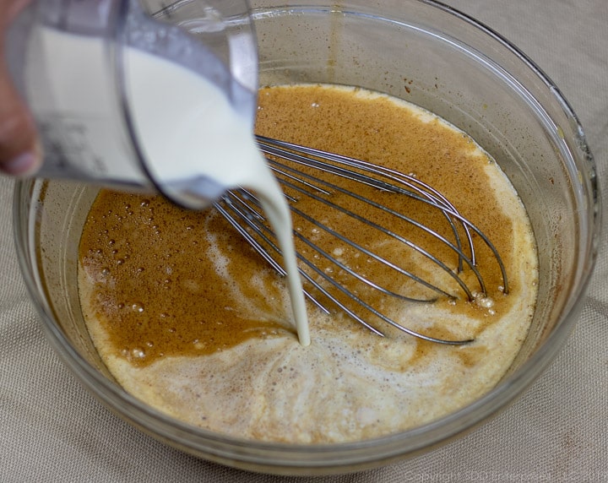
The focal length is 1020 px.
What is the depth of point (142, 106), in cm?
33.4
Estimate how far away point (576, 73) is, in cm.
54.2
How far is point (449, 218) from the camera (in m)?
0.452
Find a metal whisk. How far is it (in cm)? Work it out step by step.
Position in the image: (365, 235)
Edge pixels: (230, 192), (507, 290)
Apparent span = sqrt((507 - 230)^2 + (290 - 192)^2) = 294 px
Actual span: about 13.0 cm
Depth = focal length * actual span / apparent span = 1020 * 13.0 / 294 = 45.1 cm
